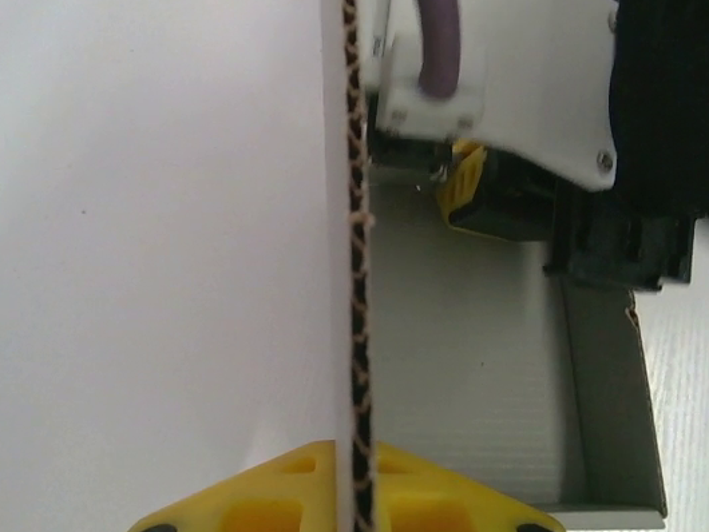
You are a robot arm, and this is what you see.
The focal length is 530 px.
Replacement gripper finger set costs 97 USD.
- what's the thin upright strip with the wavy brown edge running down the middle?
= It's the cut edge of a corrugated cardboard panel.
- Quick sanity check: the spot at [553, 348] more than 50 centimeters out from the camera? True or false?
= False.
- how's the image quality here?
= A bit soft and grainy
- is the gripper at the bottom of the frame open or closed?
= Nearly closed
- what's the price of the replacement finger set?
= 97 USD
